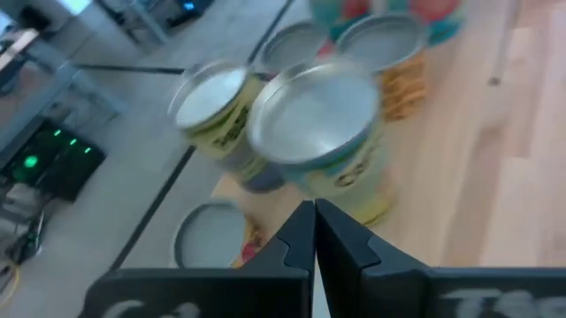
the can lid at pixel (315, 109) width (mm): 71
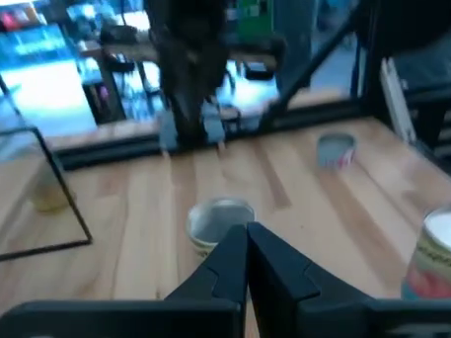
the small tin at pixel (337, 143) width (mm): 56
